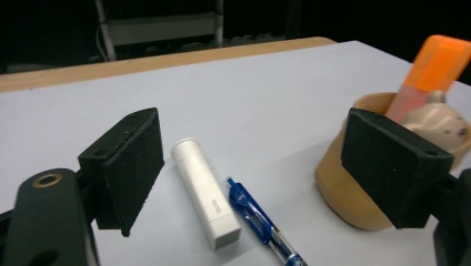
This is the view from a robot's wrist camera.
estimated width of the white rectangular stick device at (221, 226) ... 2.1 centimeters
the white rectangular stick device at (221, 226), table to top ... 2.3 centimeters
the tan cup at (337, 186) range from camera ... 17.5 centimeters
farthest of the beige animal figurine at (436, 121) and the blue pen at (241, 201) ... The blue pen
